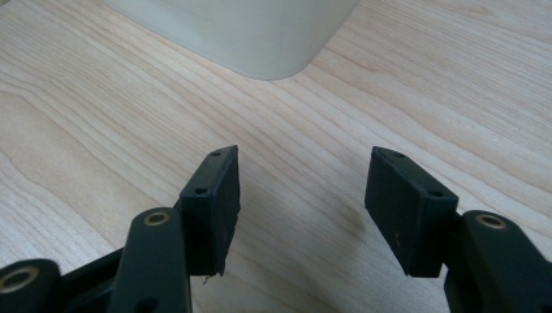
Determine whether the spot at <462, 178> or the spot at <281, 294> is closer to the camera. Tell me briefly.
Pretty sure it's the spot at <281, 294>.
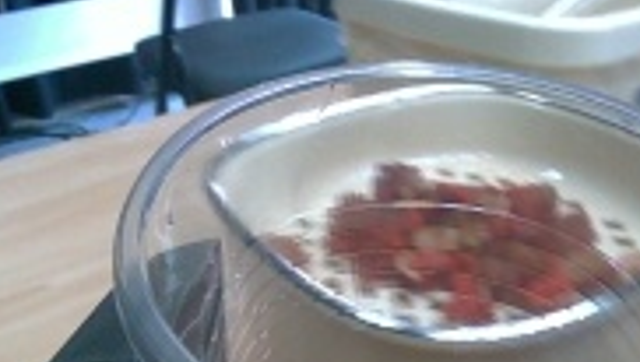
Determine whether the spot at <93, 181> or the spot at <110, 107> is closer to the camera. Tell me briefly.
Pretty sure it's the spot at <93, 181>.
